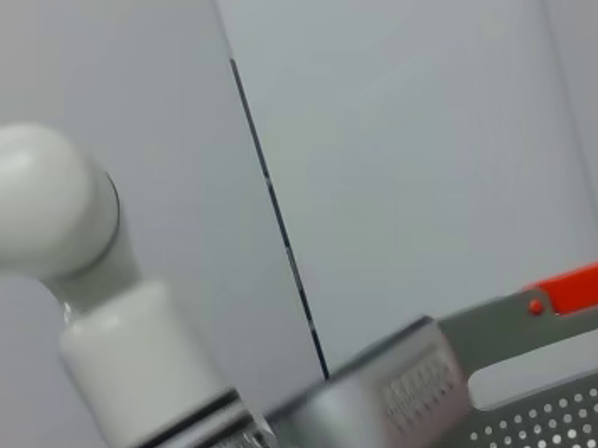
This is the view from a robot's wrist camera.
**Tell me the distance from the viewpoint to the spot at pixel (137, 381). I need it in inches.**
about 16 inches

**Is the spot at pixel (42, 12) set back farther from the camera than the spot at pixel (63, 250)? Yes or no?**
yes

**In this image, which is closer: the spot at pixel (322, 56) or the spot at pixel (152, 329)?**
the spot at pixel (152, 329)

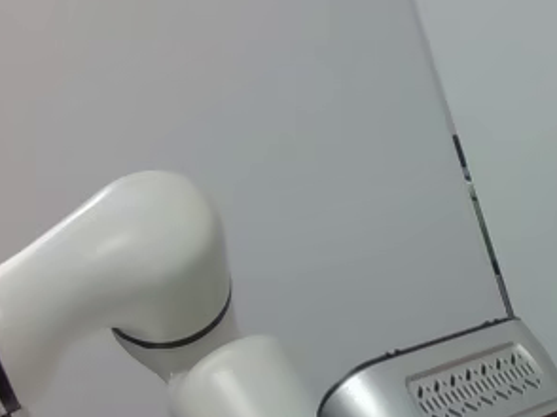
**Tell me the distance from the viewpoint to the spot at pixel (89, 124). I need it in inches.**
about 37 inches

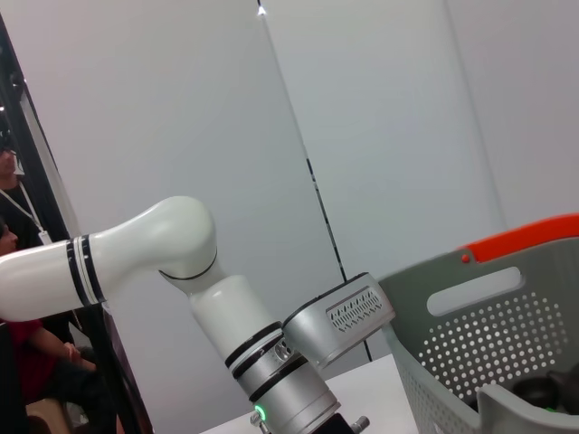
**Tell me the distance from the viewpoint to the spot at pixel (417, 65). I need it in inches.**
about 35 inches

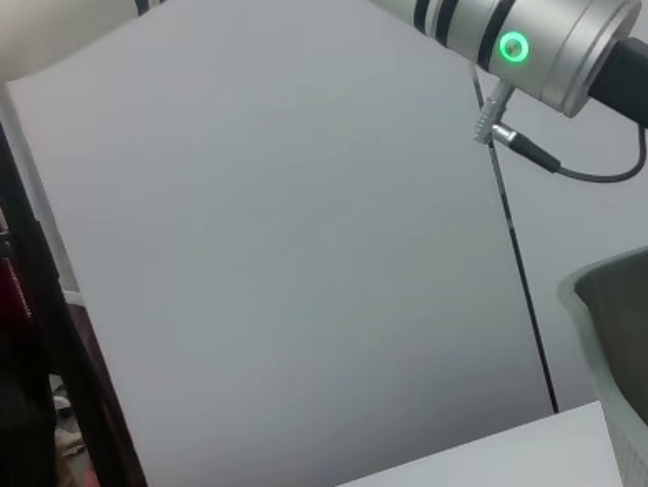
**Tell me the distance from the viewpoint to the spot at pixel (123, 95). I need it in inches.**
about 35 inches

